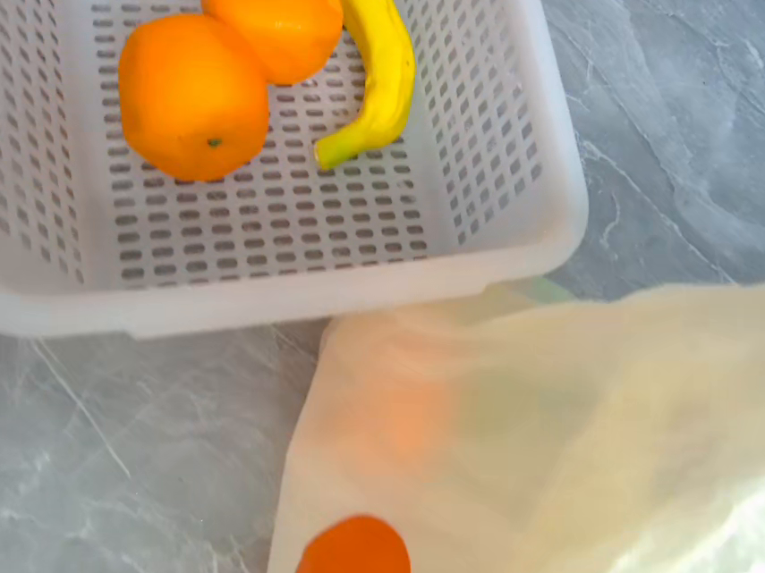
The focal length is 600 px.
> Which side of the banana is the midpoint between the orange seen at (191, 86) and the banana, left or right?
[a] left [b] right
a
> Looking from the camera, on which side of the orange seen at (191, 86) would you find the banana, left or right?
[a] right [b] left
a
